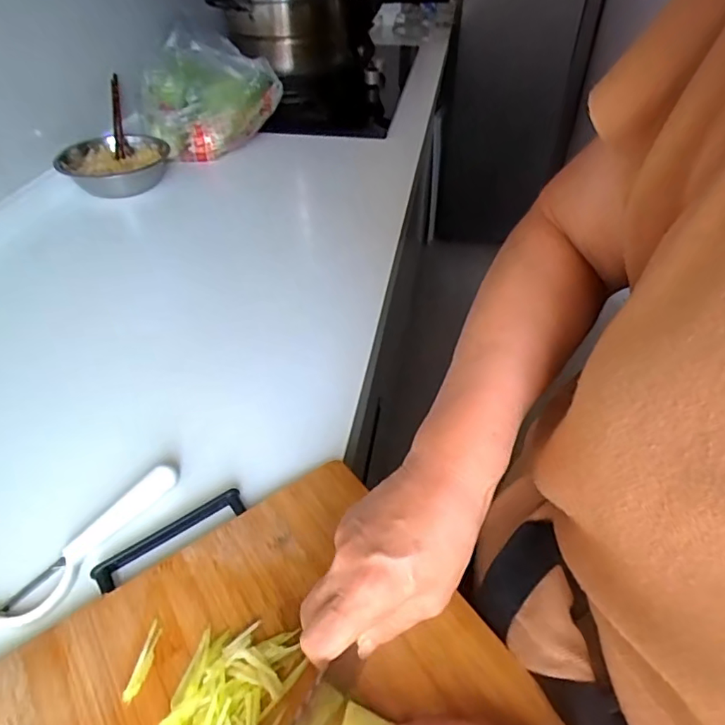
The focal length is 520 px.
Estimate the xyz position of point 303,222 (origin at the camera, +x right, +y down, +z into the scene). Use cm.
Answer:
(-13.6, -32.4, 119.4)

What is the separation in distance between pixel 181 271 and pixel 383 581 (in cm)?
96.2

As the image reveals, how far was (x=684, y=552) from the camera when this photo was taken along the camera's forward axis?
7.26 inches

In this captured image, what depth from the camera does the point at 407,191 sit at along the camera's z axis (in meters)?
1.336

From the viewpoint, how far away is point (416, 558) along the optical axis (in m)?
0.257

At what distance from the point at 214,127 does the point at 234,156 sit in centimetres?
7.7

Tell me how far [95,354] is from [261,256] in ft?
1.362

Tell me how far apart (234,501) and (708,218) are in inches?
14.91

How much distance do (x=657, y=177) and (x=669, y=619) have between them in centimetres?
17.7

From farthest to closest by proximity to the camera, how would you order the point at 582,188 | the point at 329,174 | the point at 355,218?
the point at 355,218
the point at 329,174
the point at 582,188

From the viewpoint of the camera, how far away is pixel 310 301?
1.374 meters

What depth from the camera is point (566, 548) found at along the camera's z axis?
259 millimetres

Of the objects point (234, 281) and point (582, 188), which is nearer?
point (582, 188)

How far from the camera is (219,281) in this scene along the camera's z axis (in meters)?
1.170

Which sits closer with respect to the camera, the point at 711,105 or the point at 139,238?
the point at 711,105

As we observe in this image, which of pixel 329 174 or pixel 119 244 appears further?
pixel 329 174

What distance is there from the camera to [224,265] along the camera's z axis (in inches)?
45.22

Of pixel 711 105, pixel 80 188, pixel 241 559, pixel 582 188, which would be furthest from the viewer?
pixel 80 188

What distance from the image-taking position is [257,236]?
1144mm

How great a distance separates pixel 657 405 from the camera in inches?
7.57

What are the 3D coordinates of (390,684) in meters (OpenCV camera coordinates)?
(0.018, 0.206, 0.329)

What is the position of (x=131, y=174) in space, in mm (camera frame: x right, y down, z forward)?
(-374, -304, 833)

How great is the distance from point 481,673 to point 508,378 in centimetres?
19.5
